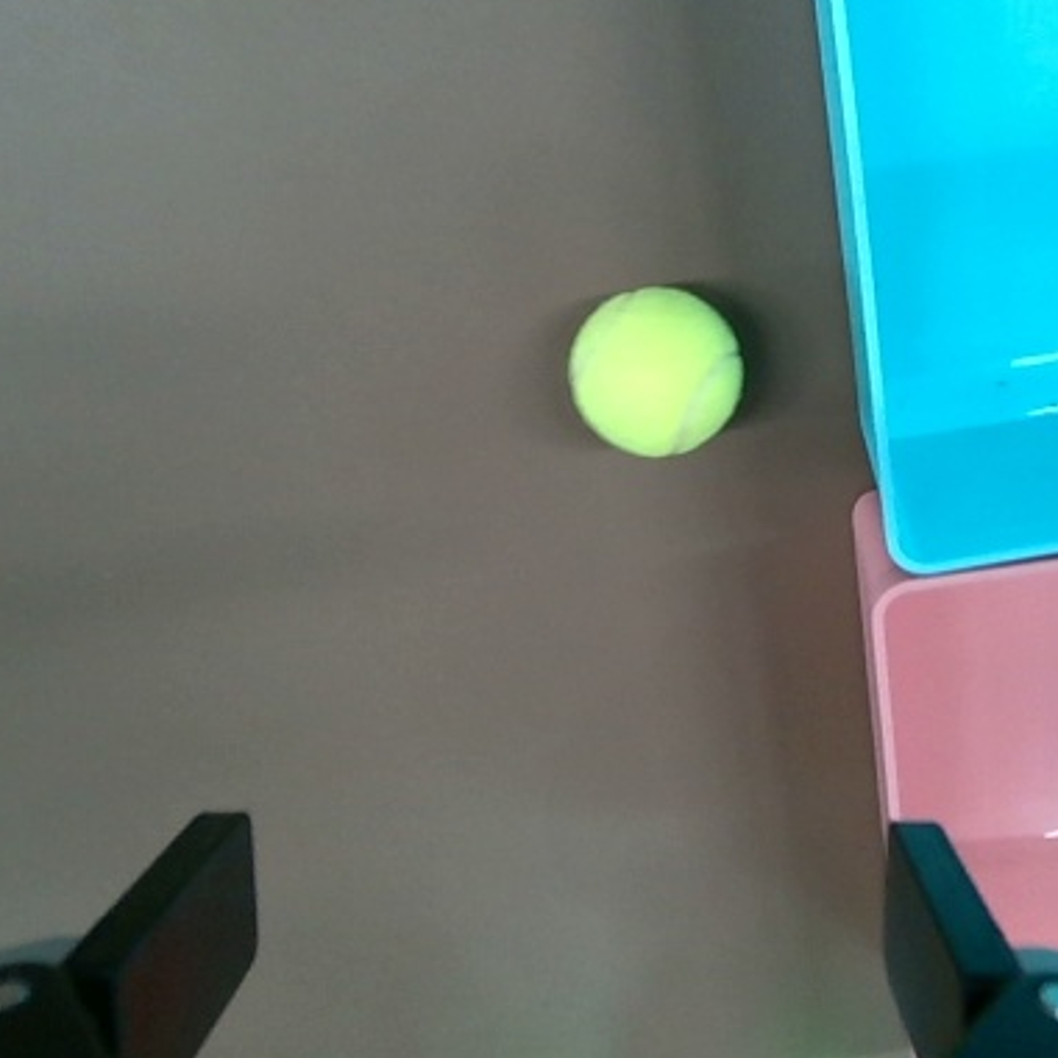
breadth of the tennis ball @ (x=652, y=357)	68 mm
